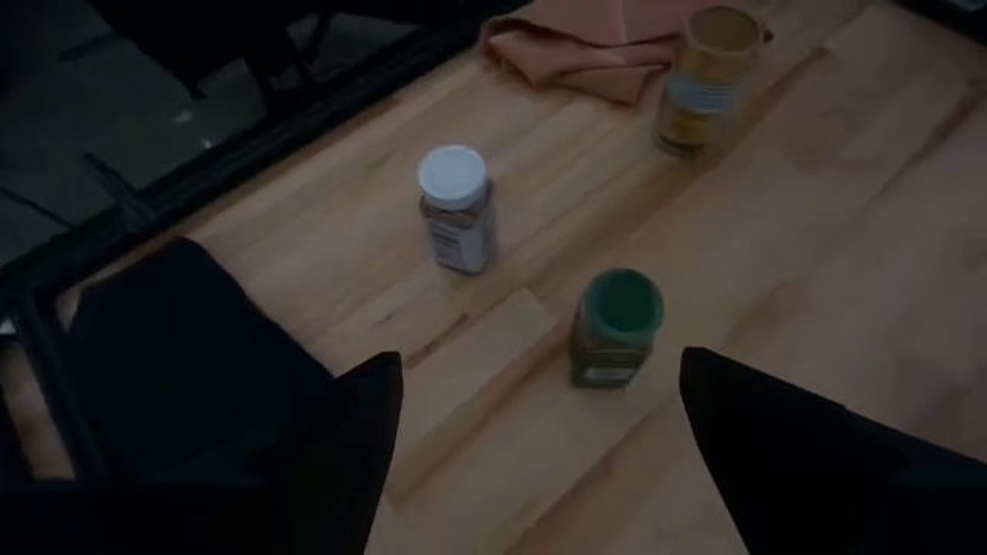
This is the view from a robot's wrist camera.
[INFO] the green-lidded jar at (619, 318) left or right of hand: right
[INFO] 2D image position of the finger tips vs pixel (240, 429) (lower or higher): higher
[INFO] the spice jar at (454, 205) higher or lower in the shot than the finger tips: higher
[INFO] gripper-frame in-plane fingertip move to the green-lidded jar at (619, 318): 0.057 metres to the right; 0.058 metres down
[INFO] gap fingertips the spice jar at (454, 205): 0.230 metres
